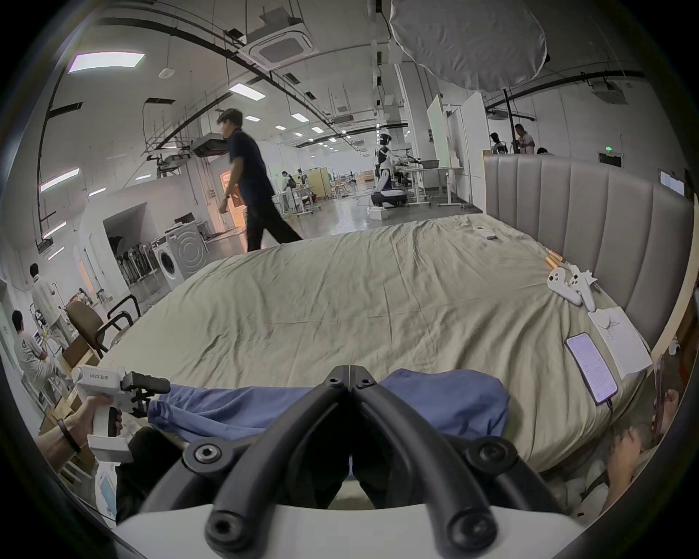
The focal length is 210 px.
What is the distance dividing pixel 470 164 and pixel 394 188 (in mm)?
1702

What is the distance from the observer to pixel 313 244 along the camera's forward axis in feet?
3.611

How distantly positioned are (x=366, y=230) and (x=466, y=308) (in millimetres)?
788

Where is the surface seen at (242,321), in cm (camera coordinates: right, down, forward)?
(-32.1, 12.6, 55.5)

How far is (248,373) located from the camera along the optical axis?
382 millimetres

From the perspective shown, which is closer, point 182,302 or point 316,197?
point 182,302

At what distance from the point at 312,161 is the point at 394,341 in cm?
781.8

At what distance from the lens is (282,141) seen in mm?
6305

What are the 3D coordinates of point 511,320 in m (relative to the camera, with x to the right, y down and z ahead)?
(0.348, 0.089, 0.352)

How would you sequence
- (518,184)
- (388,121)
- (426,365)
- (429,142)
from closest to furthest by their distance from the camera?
(426,365)
(518,184)
(429,142)
(388,121)

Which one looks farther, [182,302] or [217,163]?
[217,163]

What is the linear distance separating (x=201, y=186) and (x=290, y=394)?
8359 millimetres

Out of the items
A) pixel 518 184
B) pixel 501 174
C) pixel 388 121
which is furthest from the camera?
pixel 388 121

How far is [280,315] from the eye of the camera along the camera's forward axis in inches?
21.81

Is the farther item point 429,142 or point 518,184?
point 429,142

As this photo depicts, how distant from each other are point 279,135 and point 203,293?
7857 millimetres

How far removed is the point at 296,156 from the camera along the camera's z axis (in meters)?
6.552

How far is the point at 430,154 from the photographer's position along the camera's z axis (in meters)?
4.688

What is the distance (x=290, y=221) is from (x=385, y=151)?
298.5 cm

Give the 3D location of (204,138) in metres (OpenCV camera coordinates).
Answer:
(-4.567, -4.451, 4.416)

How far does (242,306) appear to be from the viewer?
0.639 meters

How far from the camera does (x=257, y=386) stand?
13.73 inches

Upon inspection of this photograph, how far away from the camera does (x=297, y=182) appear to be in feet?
21.168
